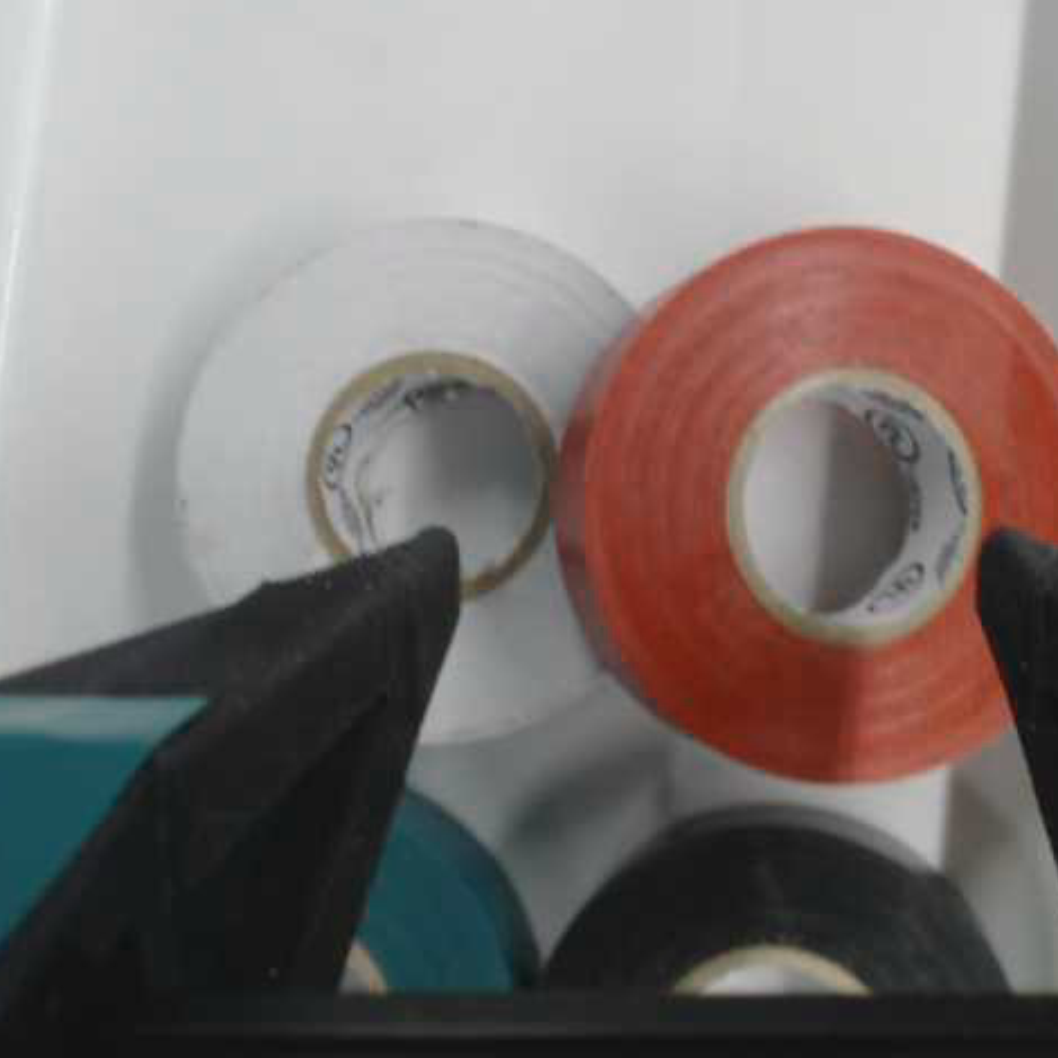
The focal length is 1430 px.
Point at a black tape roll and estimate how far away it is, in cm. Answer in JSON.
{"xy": [811, 894], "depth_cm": 19.8}
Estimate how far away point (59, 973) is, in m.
0.088
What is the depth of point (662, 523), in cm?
18.3
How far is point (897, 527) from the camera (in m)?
0.219
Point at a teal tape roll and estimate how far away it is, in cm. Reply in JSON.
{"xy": [446, 924], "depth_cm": 20.4}
